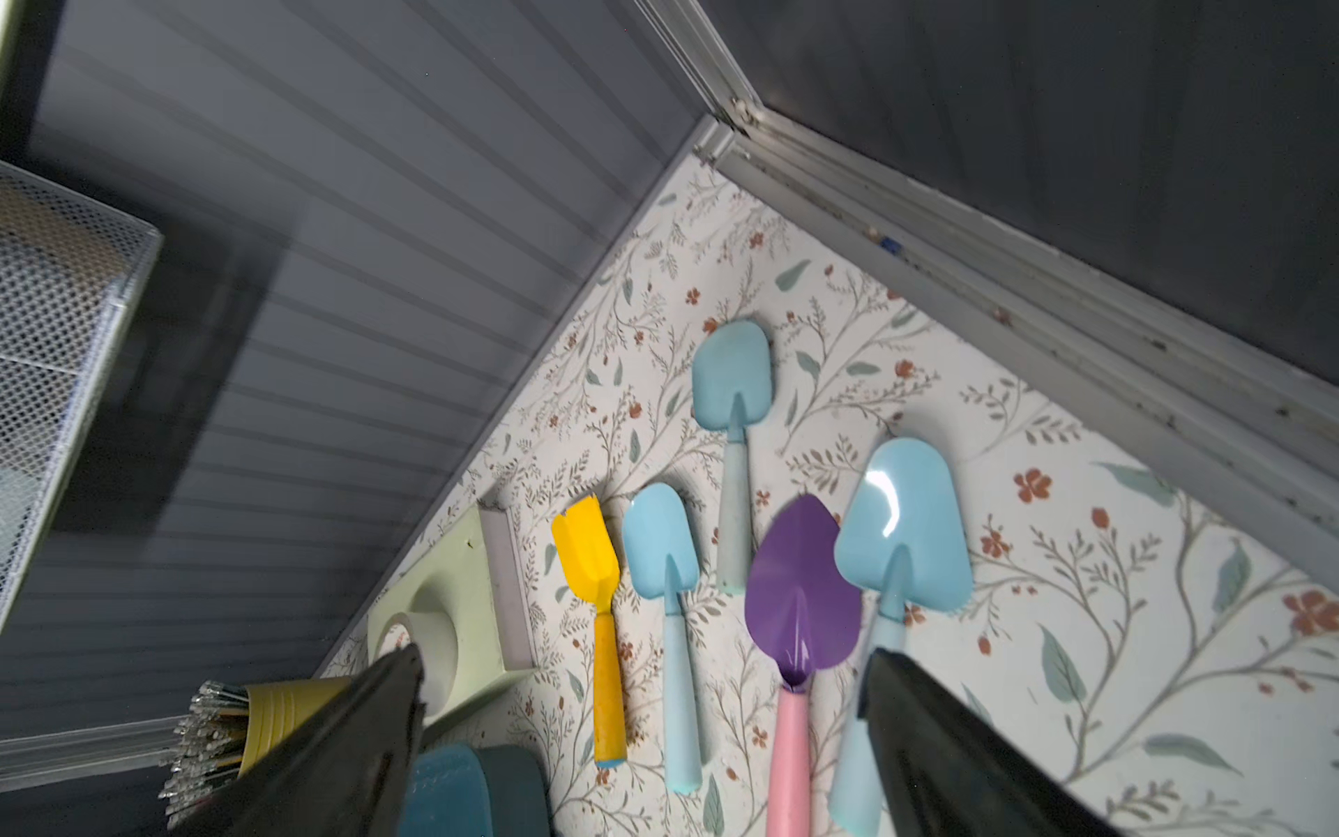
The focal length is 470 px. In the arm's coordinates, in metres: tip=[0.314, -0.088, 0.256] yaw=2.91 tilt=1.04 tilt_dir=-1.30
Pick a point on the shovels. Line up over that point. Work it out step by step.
Shovels: at (902, 522)
Spot straight below the gripper: (920, 644)
Error right in the image ≈ 0.004 m
Error up in the image ≈ 0.064 m
Image right, in the arm's axes = (cos(yaw), sin(yaw)) = (cos(2.91), sin(2.91)) = (-0.973, 0.230)
Image up, in the arm's axes = (-sin(yaw), cos(yaw)) = (-0.230, -0.973)
Move = error right · image right + error up · image up = 0.004 · (-0.973, 0.230) + 0.064 · (-0.230, -0.973) = (-0.019, -0.061) m
New position = tip + move = (0.314, -0.088) + (-0.019, -0.061) = (0.295, -0.149) m
Distance to move = √((-0.019)² + (-0.061)²) = 0.064 m
Lined up before the move (within 0.02 m)? 0.064 ≥ 0.02, so no
